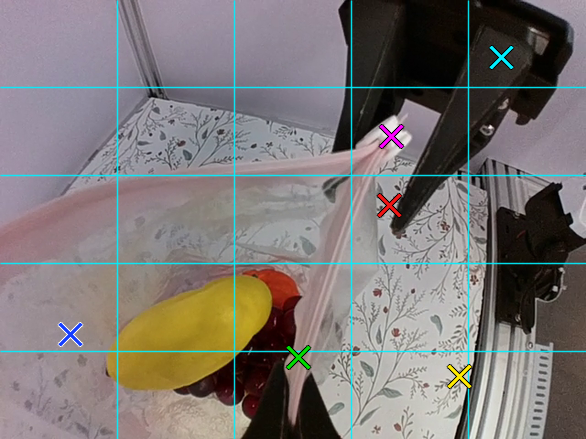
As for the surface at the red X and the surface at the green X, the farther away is the surface at the red X.
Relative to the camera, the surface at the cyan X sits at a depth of 7.7 cm.
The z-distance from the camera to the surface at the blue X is 34.5 cm.
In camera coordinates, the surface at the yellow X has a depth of 31.4 cm.
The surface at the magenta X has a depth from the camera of 9.2 cm.
